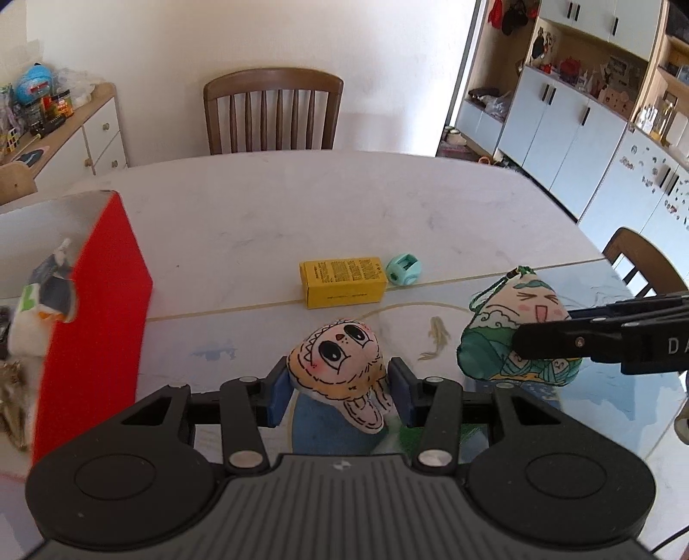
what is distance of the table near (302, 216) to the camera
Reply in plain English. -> Its depth is about 37.5 cm.
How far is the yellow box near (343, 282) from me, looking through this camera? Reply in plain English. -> The depth is 26.9 cm.
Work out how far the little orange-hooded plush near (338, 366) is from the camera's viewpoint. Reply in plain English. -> Somewhere near 13.6 cm.
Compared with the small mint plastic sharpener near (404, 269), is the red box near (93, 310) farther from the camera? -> no
